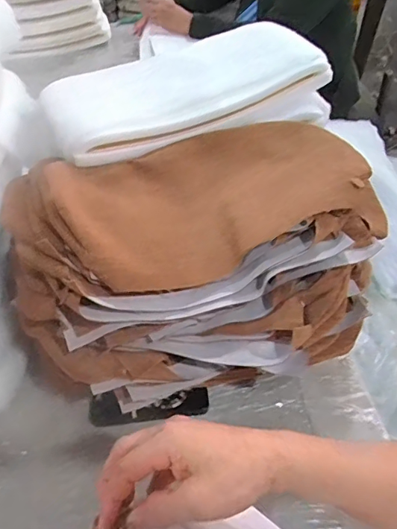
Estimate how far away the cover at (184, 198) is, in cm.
63.2
